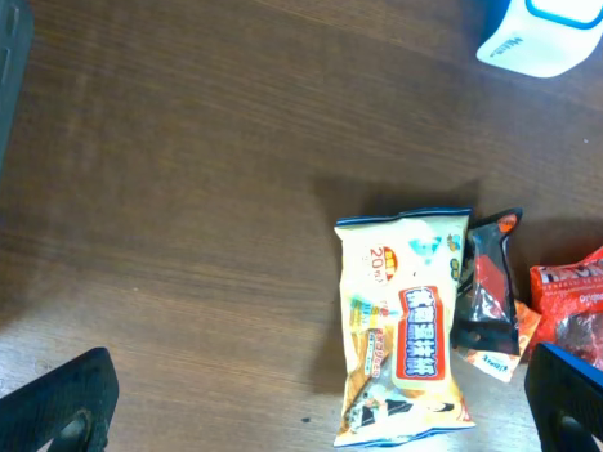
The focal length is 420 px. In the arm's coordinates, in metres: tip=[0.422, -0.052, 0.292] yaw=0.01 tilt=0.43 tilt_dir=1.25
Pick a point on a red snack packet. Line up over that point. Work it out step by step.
Red snack packet: at (579, 289)
Going straight down, the gripper lands at: (276, 241)
Error right in the picture ~ 0.288 m
Error up in the picture ~ -0.044 m
Picture right, in the arm's axes = (cos(yaw), sin(yaw)) = (cos(0.01), sin(0.01)) = (1.000, 0.010)
Picture up, in the arm's axes = (-sin(yaw), cos(yaw)) = (-0.010, 1.000)
Move = error right * picture right + error up * picture up = 0.288 * (1.000, 0.010) + (-0.044) * (-0.010, 1.000) = (0.288, -0.041) m
Goal = tip + move = (0.422, -0.052) + (0.288, -0.041) = (0.710, -0.093) m
Length of the move = sqrt(0.288**2 + (-0.041)**2) = 0.291 m
Lined up to begin with (within 0.02 m)? 0.291 >= 0.02, so no
